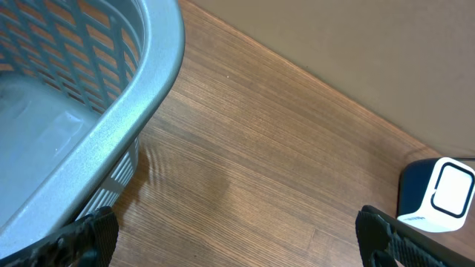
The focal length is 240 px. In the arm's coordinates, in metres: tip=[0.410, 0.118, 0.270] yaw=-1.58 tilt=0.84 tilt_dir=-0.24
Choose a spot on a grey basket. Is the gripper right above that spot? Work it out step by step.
Grey basket: at (91, 52)
Going straight down, the gripper lands at: (188, 221)
Error right in the picture ≈ -0.111 m
Error up in the picture ≈ 0.142 m
Picture right, in the arm's axes = (cos(yaw), sin(yaw)) = (cos(-1.58), sin(-1.58)) = (-0.009, -1.000)
Picture up, in the arm's axes = (-sin(yaw), cos(yaw)) = (1.000, -0.009)
Move = error right × picture right + error up × picture up = -0.111 × (-0.009, -1.000) + 0.142 × (1.000, -0.009) = (0.143, 0.110) m
Goal = tip + move = (0.410, 0.118) + (0.143, 0.110) = (0.553, 0.228) m
Length of the move = √(0.143² + 0.110²) = 0.180 m
Lined up (within 0.02 m)? 0.180 ≥ 0.02, so no
